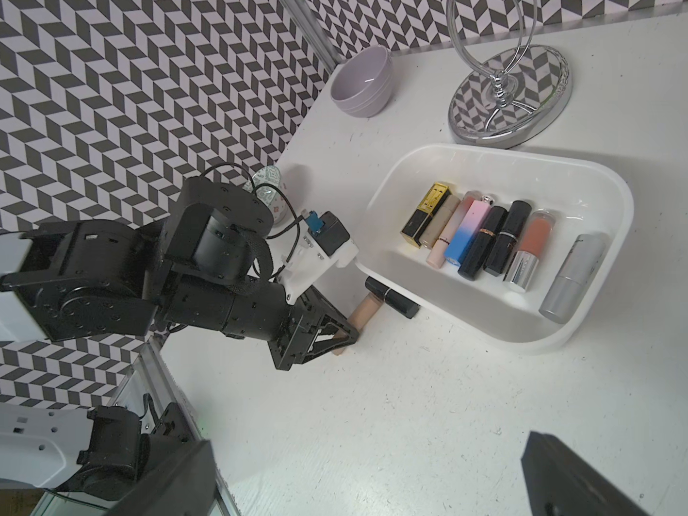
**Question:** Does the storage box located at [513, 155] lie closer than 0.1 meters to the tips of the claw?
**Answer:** no

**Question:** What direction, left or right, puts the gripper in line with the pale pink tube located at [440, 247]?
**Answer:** right

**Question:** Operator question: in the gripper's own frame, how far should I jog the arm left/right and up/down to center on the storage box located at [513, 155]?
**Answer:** right by 15.4 centimeters, up by 3.8 centimeters

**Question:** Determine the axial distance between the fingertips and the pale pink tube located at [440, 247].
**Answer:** 27.5 centimeters

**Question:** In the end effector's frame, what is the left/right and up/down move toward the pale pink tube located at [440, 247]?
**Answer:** right by 10.1 centimeters, down by 5.9 centimeters

